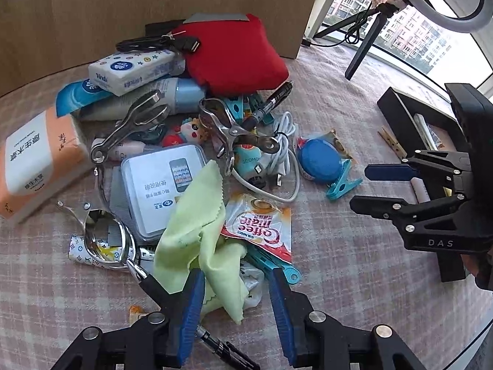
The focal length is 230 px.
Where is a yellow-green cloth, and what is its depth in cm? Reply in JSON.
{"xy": [194, 238], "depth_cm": 14.0}
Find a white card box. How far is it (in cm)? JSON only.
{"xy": [161, 189], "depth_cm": 16.1}
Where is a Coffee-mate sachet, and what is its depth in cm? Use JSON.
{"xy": [259, 227], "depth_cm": 18.5}
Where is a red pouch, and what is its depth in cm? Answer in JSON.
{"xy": [232, 53], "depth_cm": 18.3}
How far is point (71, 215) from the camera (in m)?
0.167
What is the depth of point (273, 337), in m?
0.170
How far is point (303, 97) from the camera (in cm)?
26.8
